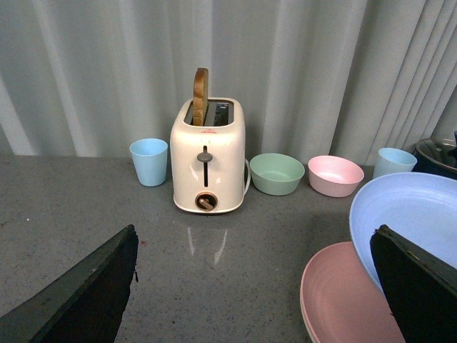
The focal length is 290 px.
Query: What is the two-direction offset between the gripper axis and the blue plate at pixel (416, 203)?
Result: 0.209 m to the right / 0.122 m down.
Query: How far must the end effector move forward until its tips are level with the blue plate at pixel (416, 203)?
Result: 0.189 m.
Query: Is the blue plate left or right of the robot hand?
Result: Right.
